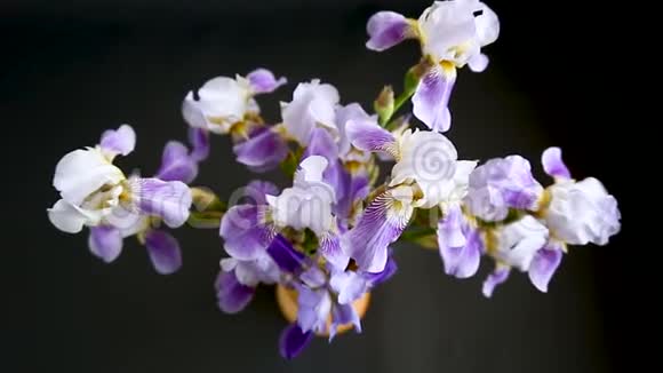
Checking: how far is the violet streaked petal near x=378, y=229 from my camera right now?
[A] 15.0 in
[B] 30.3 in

B

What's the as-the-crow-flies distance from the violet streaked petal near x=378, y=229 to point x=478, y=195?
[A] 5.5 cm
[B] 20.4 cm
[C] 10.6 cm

C

